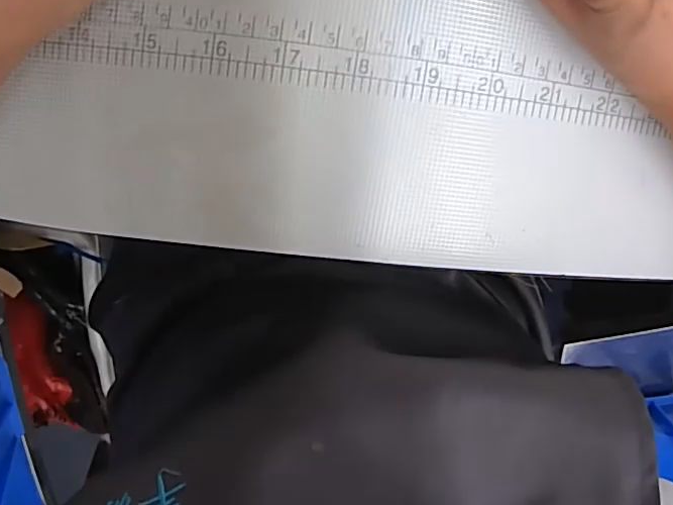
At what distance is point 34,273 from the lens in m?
0.887

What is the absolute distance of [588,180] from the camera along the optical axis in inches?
9.41

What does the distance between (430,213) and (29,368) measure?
0.863 metres

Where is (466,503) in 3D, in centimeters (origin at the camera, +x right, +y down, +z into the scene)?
(4.4, 8.9, 20.2)

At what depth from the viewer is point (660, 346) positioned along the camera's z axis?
24.95 inches

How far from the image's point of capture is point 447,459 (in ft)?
0.658

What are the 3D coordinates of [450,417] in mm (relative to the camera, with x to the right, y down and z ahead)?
(38, 56, 203)

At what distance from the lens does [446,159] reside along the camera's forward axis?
231mm

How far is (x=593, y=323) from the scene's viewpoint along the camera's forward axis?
3.976 feet

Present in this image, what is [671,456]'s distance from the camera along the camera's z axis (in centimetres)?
57.1

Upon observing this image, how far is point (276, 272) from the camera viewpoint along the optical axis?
0.379 m

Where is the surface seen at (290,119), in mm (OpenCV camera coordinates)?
(-17, -47, 219)

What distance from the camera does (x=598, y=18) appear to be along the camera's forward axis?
173 mm
